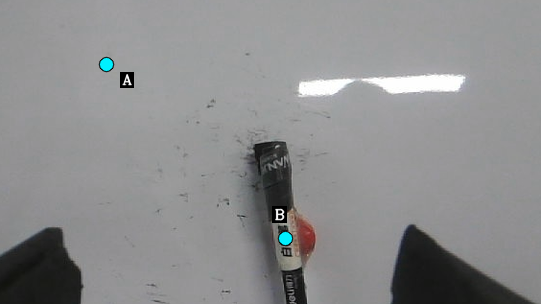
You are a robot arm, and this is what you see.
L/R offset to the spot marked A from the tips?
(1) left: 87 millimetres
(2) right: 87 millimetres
(1) left: 87 millimetres
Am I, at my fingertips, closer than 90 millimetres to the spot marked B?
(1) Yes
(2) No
(2) No
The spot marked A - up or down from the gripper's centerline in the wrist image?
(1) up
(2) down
(1) up
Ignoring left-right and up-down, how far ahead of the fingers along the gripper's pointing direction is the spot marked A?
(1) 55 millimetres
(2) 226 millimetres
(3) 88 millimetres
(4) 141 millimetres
(2) 226 millimetres
